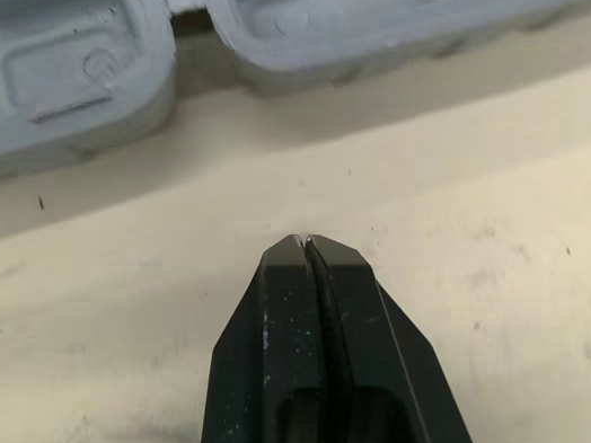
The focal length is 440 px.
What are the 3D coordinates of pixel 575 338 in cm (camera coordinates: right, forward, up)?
(6.5, 10.5, -2.7)

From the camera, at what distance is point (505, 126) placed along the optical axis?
10.9 centimetres

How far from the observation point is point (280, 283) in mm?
76

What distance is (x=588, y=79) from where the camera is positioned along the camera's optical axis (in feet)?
0.365

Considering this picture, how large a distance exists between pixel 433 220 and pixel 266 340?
5.8cm

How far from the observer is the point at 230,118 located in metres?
0.102

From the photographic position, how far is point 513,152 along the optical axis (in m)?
0.108

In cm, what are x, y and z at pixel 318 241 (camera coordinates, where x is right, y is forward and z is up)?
(0.5, 9.8, -0.5)

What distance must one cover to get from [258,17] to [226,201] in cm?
4.1

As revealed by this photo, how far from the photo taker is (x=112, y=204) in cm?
9.9

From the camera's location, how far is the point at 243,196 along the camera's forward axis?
101 mm

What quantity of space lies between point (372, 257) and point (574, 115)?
0.203 ft

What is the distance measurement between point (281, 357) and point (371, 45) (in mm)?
66

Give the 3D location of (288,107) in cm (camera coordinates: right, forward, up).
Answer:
(-0.2, 10.3, 2.7)

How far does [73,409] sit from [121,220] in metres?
0.042

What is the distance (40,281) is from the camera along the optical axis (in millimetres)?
96

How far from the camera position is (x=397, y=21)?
93 millimetres

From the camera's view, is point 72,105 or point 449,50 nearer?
point 72,105

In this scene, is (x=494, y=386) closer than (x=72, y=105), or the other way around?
(x=72, y=105)

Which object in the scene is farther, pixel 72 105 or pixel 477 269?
pixel 477 269

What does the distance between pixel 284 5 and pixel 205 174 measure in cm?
4.2
